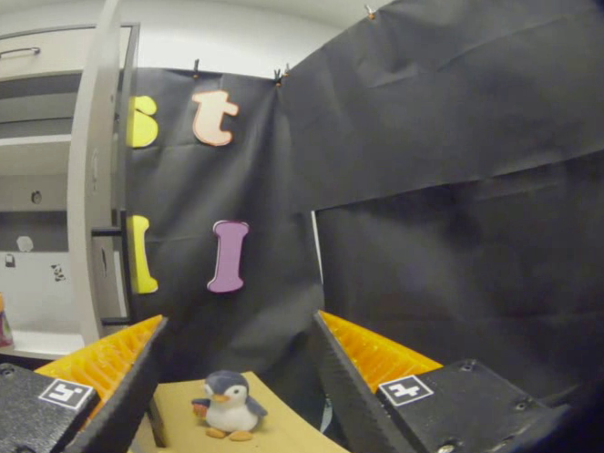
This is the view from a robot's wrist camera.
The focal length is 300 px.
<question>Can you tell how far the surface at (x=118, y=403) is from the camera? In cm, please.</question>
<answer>approx. 6.5 centimeters</answer>
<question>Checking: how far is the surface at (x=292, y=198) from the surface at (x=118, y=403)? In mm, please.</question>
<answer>approx. 1159 millimeters</answer>
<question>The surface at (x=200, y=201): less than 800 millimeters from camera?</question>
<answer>no</answer>
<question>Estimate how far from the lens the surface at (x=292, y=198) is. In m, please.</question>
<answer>approx. 1.206 meters</answer>
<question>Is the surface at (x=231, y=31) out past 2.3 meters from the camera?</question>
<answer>no</answer>
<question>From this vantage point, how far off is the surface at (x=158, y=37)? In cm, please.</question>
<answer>approx. 104.0 centimeters</answer>
